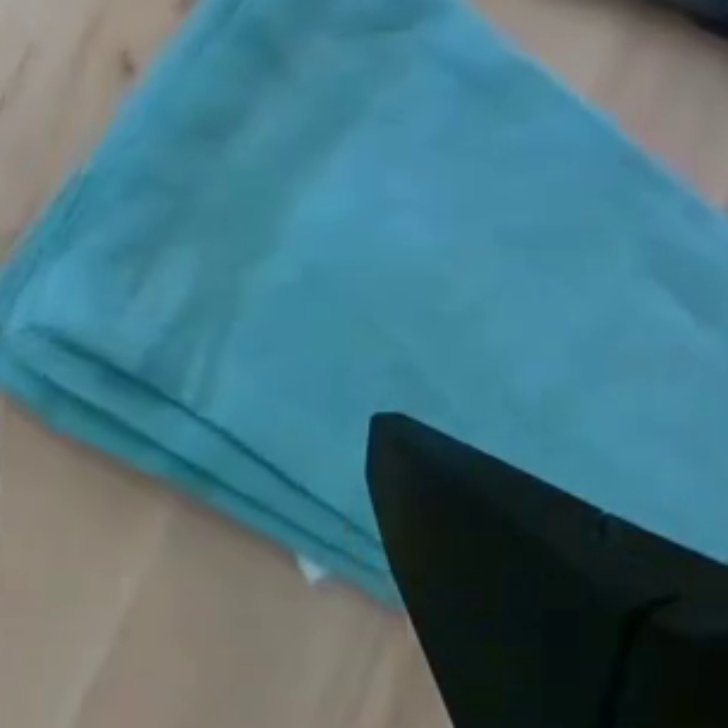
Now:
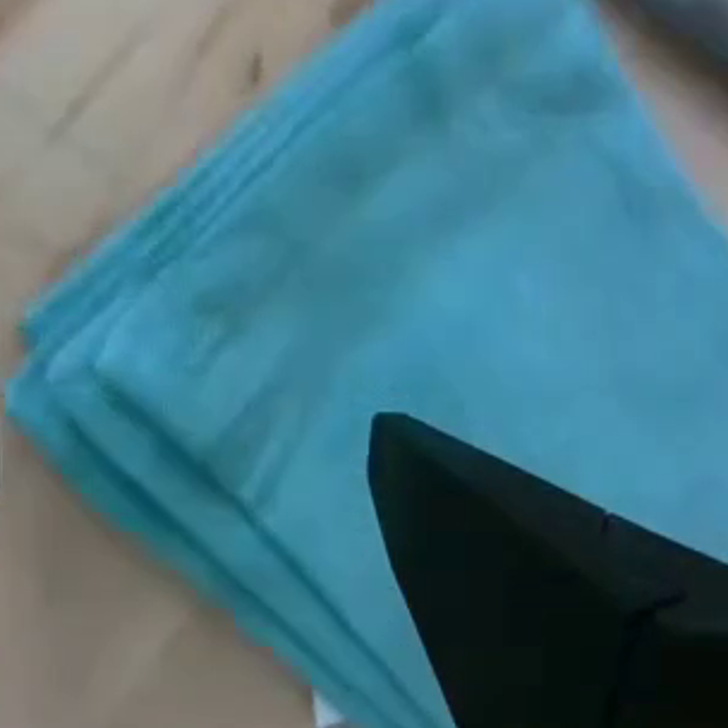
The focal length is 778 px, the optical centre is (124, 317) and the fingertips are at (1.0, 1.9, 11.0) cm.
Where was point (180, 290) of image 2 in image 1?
[93, 249]
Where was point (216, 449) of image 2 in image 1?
[148, 364]
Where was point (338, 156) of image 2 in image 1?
[204, 113]
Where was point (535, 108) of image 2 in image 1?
[367, 33]
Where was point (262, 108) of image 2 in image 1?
[135, 90]
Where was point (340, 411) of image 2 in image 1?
[253, 315]
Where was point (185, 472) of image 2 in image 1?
[130, 389]
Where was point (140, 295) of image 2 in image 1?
[59, 260]
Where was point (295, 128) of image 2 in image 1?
[160, 100]
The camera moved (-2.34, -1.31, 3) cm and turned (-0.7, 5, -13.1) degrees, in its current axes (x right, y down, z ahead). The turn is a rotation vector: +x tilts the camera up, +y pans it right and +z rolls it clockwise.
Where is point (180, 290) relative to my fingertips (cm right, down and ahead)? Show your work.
Same point in image 1: (93, 249)
Lens distortion: small
Corrected for the turn = (93, 249) rotated by (0.7, -5, 13.1) degrees = (43, 226)
Shift in x = 43 - 180 = -137 px
Pixels from centre = 43 - 124 = -81 px
Depth = (focal length * move right - pixels from centre * move ahead) / shift = (778 * (-2.34) - (-81) * 3) / (-137) = (-1820.52 - (-243)) / (-137) = -1577.52 / (-137) = 11.5 cm
Right of the camera = (x - centre x) * depth / focal length = (180 - 124) * 11.5 / 778 = 0.8 cm
Down from the camera = (y - centre y) * depth / focal length = (290 - 317) * 11.5 / 778 = -0.4 cm
From the fingertips = (right, down, depth) - fingertips = (0.8, -0.4, 11.5) - (1.0, 1.9, 11.0) = (-0.2, -2.3, 0.5) cm
Would closing now pinch that exact spot? no
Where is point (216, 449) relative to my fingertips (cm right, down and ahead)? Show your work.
Same point in image 1: (148, 364)
Lens distortion: small
Corrected for the turn = (148, 364) rotated by (0.7, -5, 13.1) degrees = (70, 351)
Shift in x = 70 - 216 = -146 px
Pixels from centre = 70 - 124 = -54 px
Depth = (focal length * move right - pixels from centre * move ahead) / shift = (778 * (-2.34) - (-54) * 3) / (-146) = (-1820.52 - (-162)) / (-146) = -1658.52 / (-146) = 11.4 cm
Right of the camera = (x - centre x) * depth / focal length = (216 - 124) * 11.4 / 778 = 1.3 cm
Down from the camera = (y - centre y) * depth / focal length = (449 - 317) * 11.4 / 778 = 1.9 cm
From the fingertips = (right, down, depth) - fingertips = (1.3, 1.9, 11.4) - (1.0, 1.9, 11.0) = (0.3, 0.0, 0.4) cm
Would closing now pinch that exact spot? yes
